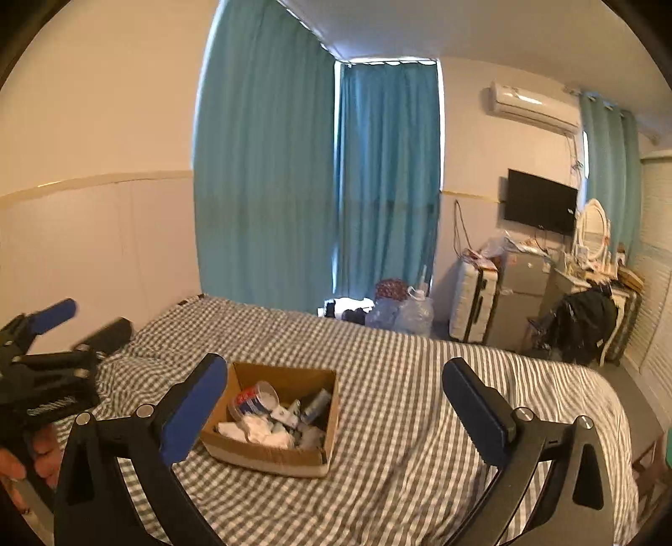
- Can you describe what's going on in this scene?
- This is a bedroom with a large bed in front and tall blue-green curtains drawn behind it. An open box of assorted items sits on the bed, with black gripper jaws reaching in from the bottom of the view. Along the far wall are a suitcase, a small fridge, a wall-mounted TV and an air conditioner.
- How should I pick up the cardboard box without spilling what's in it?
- Since its top is open, support it from underneath or by two opposite sides and keep it level.
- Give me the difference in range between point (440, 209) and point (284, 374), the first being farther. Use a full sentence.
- Compared with point (284, 374), point (440, 209) is farther from the lens by 1.51 m.
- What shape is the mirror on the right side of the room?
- The mirror is oval.
